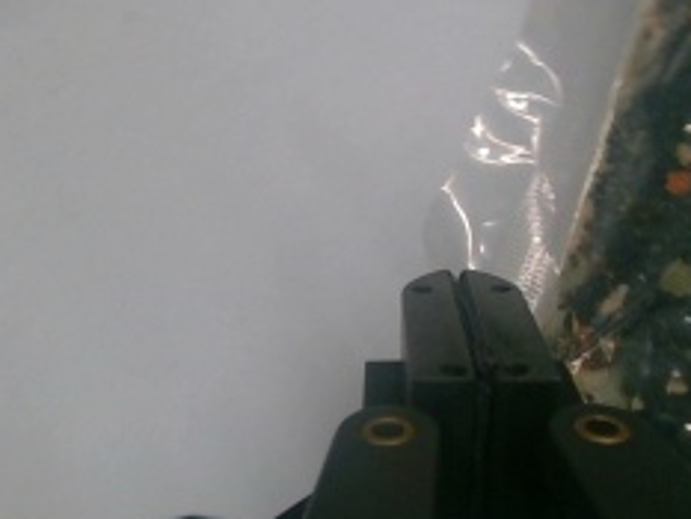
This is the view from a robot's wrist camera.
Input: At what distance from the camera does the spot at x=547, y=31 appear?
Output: 17.3 centimeters or so.
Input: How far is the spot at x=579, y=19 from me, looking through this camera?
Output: Around 17.4 centimeters.
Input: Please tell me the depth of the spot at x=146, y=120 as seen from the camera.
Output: I'd say 17.0 centimeters.
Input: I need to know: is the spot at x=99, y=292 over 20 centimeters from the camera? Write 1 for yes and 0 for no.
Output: 0
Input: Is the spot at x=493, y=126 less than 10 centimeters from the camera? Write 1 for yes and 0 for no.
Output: 0
